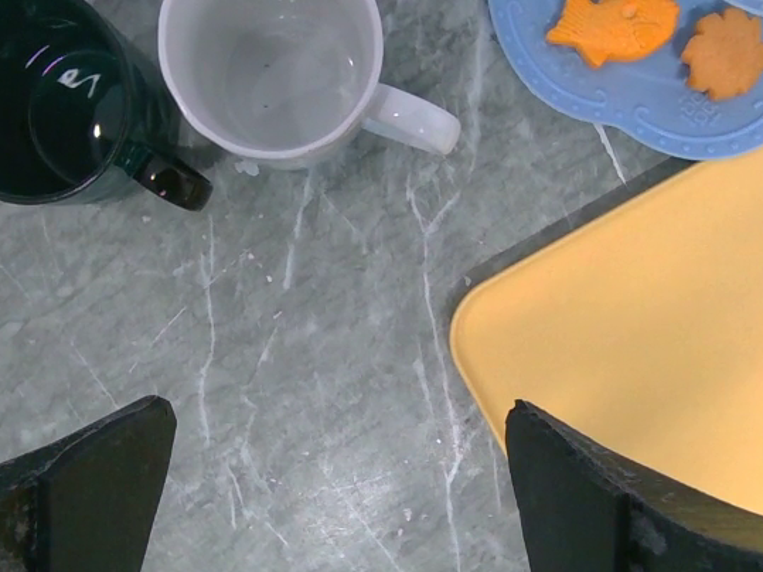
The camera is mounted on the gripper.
[request] Which vertical edge of the frame is the closest one to the yellow tray seen at (760, 285), left or right? Return JSON.
[reply] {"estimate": "right"}
[request] Scanning the camera image from right to left, does the white mug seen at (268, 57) show up later than the gripper? Return JSON.
[reply] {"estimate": "yes"}
